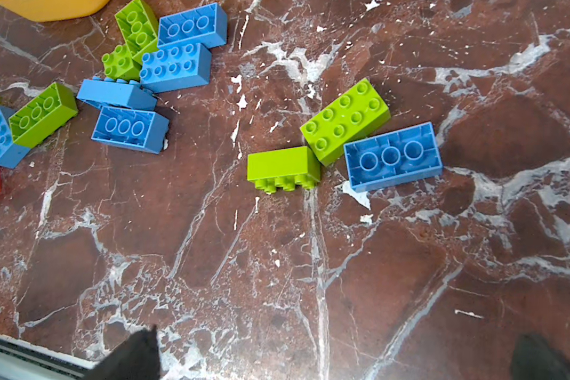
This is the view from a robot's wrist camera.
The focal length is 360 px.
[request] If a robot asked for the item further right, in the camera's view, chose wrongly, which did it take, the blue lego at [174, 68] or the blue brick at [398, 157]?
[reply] The blue lego.
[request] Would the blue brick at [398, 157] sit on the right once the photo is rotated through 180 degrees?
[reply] No.
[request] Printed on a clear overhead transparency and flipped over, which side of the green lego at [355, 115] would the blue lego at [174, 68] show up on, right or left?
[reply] Right.
